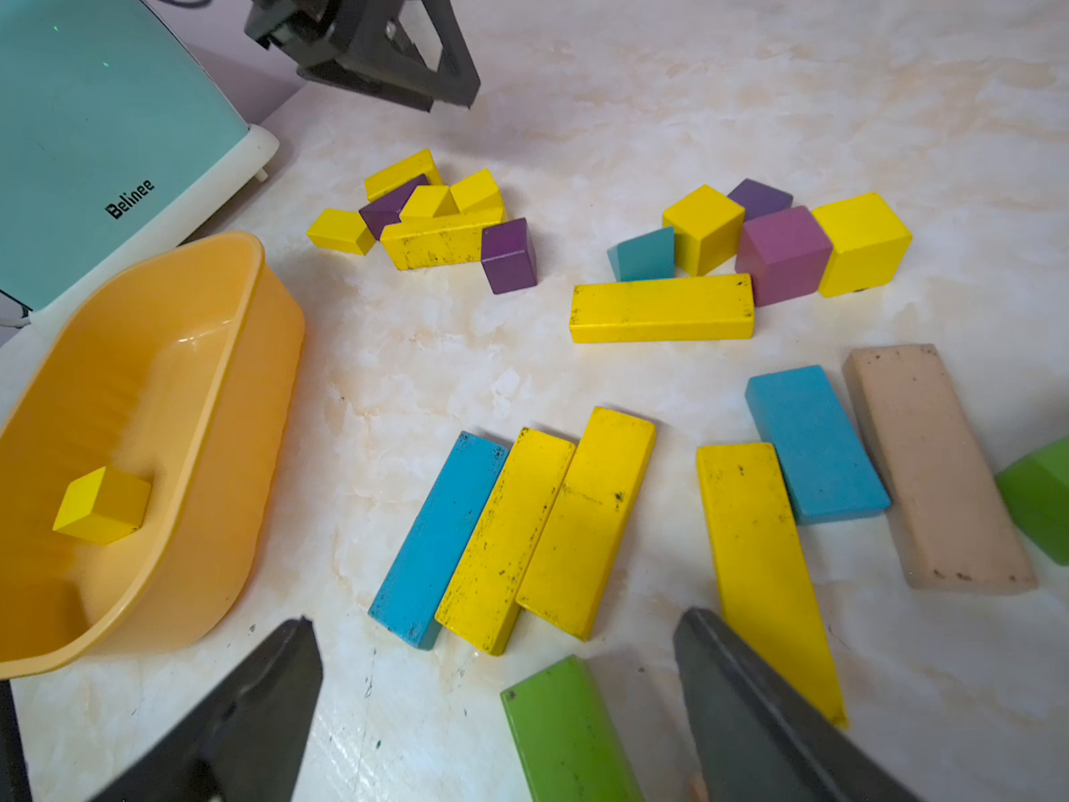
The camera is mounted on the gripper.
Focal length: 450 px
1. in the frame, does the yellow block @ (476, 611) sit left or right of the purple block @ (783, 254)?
left
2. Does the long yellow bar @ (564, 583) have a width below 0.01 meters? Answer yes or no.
no
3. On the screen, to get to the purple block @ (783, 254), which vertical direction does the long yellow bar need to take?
up
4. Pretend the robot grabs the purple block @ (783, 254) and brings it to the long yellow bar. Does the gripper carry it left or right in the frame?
left
